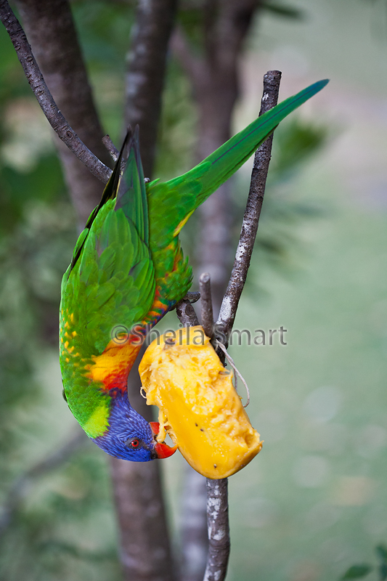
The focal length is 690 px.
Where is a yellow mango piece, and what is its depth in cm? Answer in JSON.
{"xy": [198, 403], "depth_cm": 36.7}
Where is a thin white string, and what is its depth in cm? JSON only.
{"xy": [235, 370], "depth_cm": 37.9}
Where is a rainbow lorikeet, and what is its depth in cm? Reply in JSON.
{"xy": [135, 281], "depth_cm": 42.6}
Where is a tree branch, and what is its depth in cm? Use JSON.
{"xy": [249, 212], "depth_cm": 39.5}
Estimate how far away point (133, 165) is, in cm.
42.8
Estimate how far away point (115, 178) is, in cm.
41.3
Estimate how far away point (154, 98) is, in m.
0.564
